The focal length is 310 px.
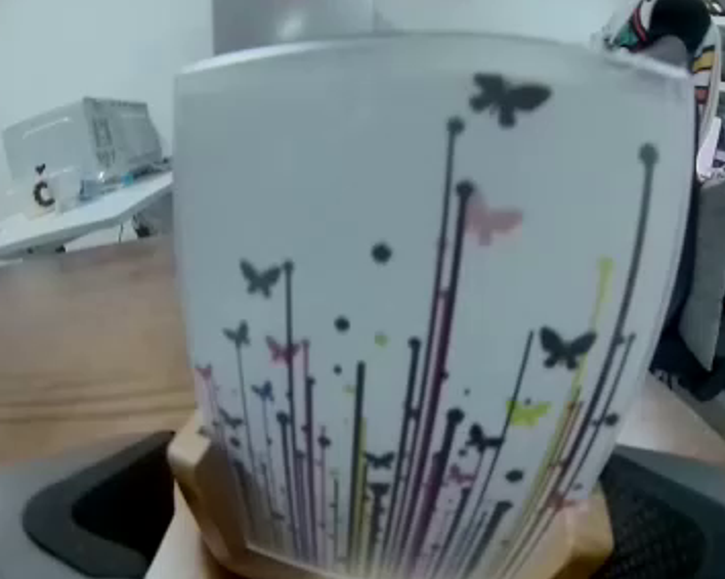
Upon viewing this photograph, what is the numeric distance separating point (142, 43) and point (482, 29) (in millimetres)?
1620

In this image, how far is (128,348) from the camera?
189 mm

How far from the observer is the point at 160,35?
102.8 centimetres

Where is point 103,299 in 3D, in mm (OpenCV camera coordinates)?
(-250, 9, 247)

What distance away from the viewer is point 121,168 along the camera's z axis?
2.461 ft

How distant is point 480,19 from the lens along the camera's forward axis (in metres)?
1.19

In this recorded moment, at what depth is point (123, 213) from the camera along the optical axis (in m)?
0.45

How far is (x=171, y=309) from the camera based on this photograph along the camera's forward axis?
9.28 inches

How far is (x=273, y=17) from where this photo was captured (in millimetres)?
743

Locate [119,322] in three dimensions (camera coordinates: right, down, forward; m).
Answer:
(-0.201, 0.026, 0.217)

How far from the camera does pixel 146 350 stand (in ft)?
0.62

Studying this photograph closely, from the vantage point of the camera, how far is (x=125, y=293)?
0.26 m

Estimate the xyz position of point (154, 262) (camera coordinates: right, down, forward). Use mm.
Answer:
(-241, -32, 319)
